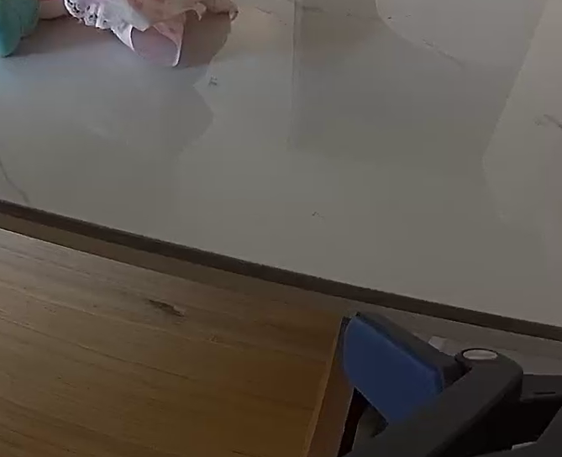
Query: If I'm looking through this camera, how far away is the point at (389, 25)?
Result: Somewhere near 243 mm.
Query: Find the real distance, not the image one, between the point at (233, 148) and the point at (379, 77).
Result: I'd say 63 mm.
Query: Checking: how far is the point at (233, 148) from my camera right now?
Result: About 201 mm.
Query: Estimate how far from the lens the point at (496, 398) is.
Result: It's roughly 82 mm from the lens.
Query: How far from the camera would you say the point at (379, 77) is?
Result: I'd say 223 mm.
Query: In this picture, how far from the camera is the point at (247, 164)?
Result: 197 mm, roughly.
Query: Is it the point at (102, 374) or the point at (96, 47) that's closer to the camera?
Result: the point at (96, 47)
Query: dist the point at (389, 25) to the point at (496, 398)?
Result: It comes to 191 mm.
